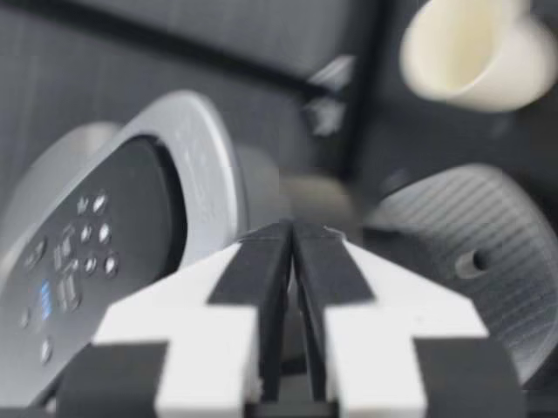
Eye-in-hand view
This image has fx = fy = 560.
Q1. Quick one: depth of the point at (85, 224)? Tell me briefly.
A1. Estimated at 24 cm.

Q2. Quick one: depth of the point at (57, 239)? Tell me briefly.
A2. Estimated at 25 cm.

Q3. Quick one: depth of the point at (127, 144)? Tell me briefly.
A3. Estimated at 23 cm.

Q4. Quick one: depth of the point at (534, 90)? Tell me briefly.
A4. Estimated at 37 cm.

